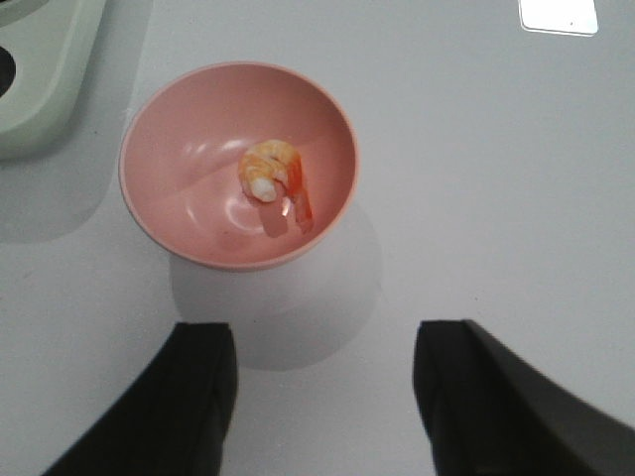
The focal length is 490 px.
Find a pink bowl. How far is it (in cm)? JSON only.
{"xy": [186, 141], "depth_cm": 31.3}
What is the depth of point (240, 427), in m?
0.280
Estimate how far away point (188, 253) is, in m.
0.273
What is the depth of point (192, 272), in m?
0.314
